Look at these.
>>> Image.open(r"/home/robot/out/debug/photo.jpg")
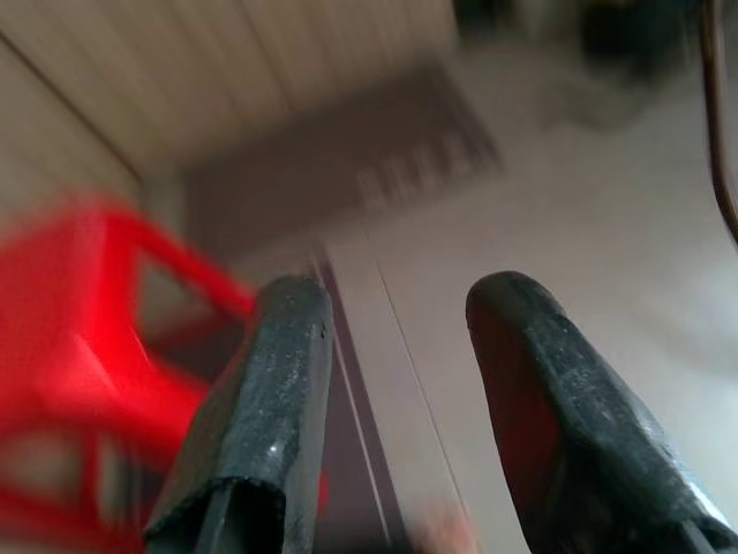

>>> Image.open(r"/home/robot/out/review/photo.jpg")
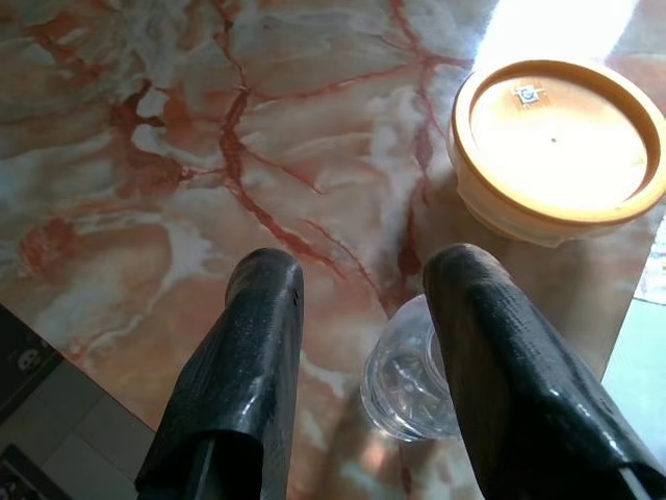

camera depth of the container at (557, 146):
24.9 cm
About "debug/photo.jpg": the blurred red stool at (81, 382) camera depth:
35.9 cm
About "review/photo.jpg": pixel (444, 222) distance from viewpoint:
28.3 cm
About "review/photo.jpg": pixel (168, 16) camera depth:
37.2 cm
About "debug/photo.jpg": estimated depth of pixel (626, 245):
81.7 cm
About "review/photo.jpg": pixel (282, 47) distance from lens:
35.5 cm
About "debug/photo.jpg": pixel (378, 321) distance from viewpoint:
86.9 cm
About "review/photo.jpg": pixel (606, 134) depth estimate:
25.2 cm
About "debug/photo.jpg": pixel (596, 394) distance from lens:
6.0 cm
